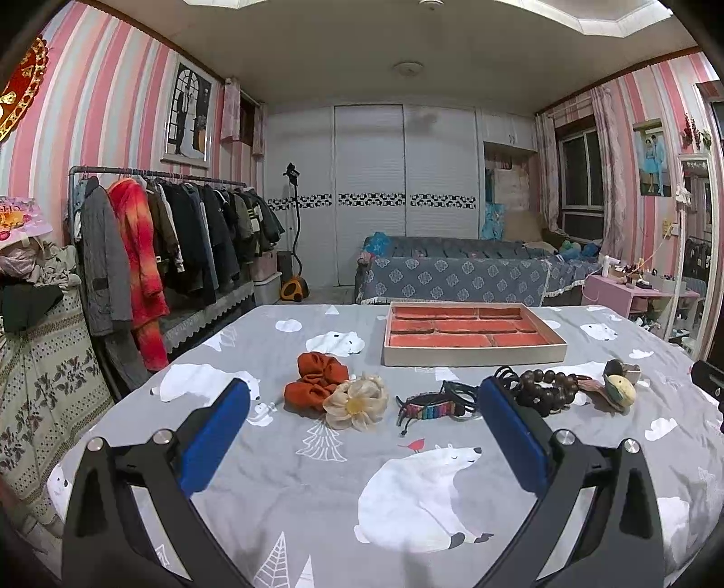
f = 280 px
Query: How much distance separates the camera from pixel (230, 270)?
Result: 6.0 feet
Query: Pick the farther one: the clothes rack at (172, 240) or pixel (428, 143).
Result: Pixel (428, 143)
Query: Calculate the distance from the orange scrunchie at (317, 380) to the bed at (453, 272).
Result: 4.9 feet
Query: How far is the orange scrunchie at (317, 380) from me, looking through this camera?
Result: 1.2 feet
